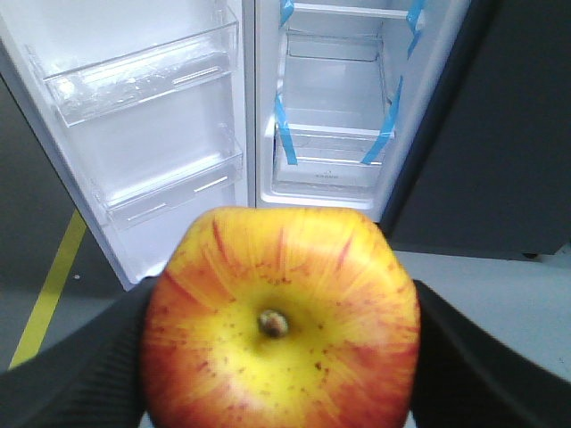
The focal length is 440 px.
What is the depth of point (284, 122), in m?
1.060
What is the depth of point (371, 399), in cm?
8.3
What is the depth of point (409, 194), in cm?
105.9
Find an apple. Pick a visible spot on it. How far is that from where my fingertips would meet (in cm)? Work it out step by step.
Where the fingertips would meet: at (283, 308), depth ≈ 12.0 cm
Apple: at (280, 312), depth ≈ 8.6 cm
Forward = object depth - fingertip depth = 8.6 - 12.0 = -3.4 cm
Right of the fingertips ≈ -0.1 cm
Down from the fingertips ≈ -0.8 cm
Total distance = sqrt(forward^2 + right^2 + down^2) = sqrt((-3.4)^2 + (-0.1)^2 + (-0.8)^2) = 3.5 cm
